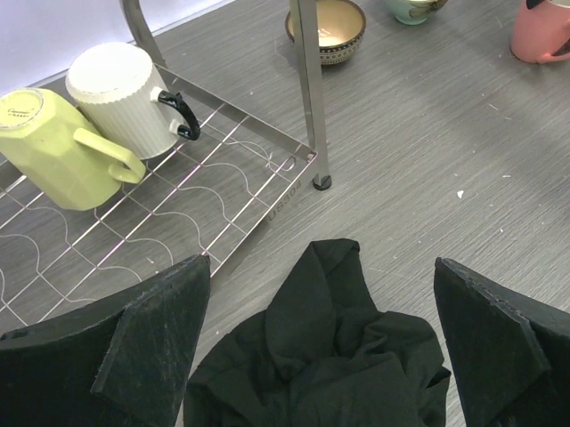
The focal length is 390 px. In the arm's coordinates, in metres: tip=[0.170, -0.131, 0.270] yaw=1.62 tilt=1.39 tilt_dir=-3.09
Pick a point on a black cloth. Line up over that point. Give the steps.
Black cloth: at (326, 362)
Going straight down, the gripper lands at: (334, 358)
Offset right in the image ~ -0.005 m
Offset up in the image ~ -0.010 m
Image right, in the arm's axes = (cos(yaw), sin(yaw)) = (cos(1.62), sin(1.62)) = (-0.049, 0.999)
Image up, in the arm's axes = (-sin(yaw), cos(yaw)) = (-0.999, -0.049)
Move = offset right * image right + offset up * image up = -0.005 * (-0.049, 0.999) + (-0.010) * (-0.999, -0.049) = (0.010, -0.005) m
Target = tip + move = (0.170, -0.131) + (0.010, -0.005) = (0.180, -0.136) m
Length of the move = sqrt(0.010**2 + (-0.005)**2) = 0.011 m
Lined up before moving (within 0.02 m)? 0.011 < 0.02, so yes
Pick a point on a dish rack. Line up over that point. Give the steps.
Dish rack: at (43, 258)
Going straight down, the gripper lands at: (334, 358)
Offset right in the image ~ -0.300 m
Offset up in the image ~ 0.099 m
Image right, in the arm's axes = (cos(yaw), sin(yaw)) = (cos(1.62), sin(1.62)) = (-0.049, 0.999)
Image up, in the arm's axes = (-sin(yaw), cos(yaw)) = (-0.999, -0.049)
Move = offset right * image right + offset up * image up = -0.300 * (-0.049, 0.999) + 0.099 * (-0.999, -0.049) = (-0.084, -0.305) m
Target = tip + move = (0.170, -0.131) + (-0.084, -0.305) = (0.086, -0.436) m
Length of the move = sqrt((-0.084)**2 + (-0.305)**2) = 0.316 m
Lined up before moving (within 0.02 m)? 0.316 >= 0.02, so no
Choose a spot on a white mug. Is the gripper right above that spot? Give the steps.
White mug: at (137, 113)
Going straight down, the gripper lands at: (334, 358)
Offset right in the image ~ -0.196 m
Offset up in the image ~ 0.226 m
Image right, in the arm's axes = (cos(yaw), sin(yaw)) = (cos(1.62), sin(1.62)) = (-0.049, 0.999)
Image up, in the arm's axes = (-sin(yaw), cos(yaw)) = (-0.999, -0.049)
Move = offset right * image right + offset up * image up = -0.196 * (-0.049, 0.999) + 0.226 * (-0.999, -0.049) = (-0.216, -0.207) m
Target = tip + move = (0.170, -0.131) + (-0.216, -0.207) = (-0.046, -0.338) m
Length of the move = sqrt((-0.216)**2 + (-0.207)**2) = 0.299 m
Lined up (within 0.02 m)? 0.299 >= 0.02, so no
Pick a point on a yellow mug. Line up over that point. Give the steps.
Yellow mug: at (74, 164)
Going straight down, the gripper lands at: (334, 358)
Offset right in the image ~ -0.246 m
Offset up in the image ~ 0.166 m
Image right, in the arm's axes = (cos(yaw), sin(yaw)) = (cos(1.62), sin(1.62)) = (-0.049, 0.999)
Image up, in the arm's axes = (-sin(yaw), cos(yaw)) = (-0.999, -0.049)
Move = offset right * image right + offset up * image up = -0.246 * (-0.049, 0.999) + 0.166 * (-0.999, -0.049) = (-0.154, -0.254) m
Target = tip + move = (0.170, -0.131) + (-0.154, -0.254) = (0.016, -0.385) m
Length of the move = sqrt((-0.154)**2 + (-0.254)**2) = 0.297 m
Lined up before moving (within 0.02 m)? 0.297 >= 0.02, so no
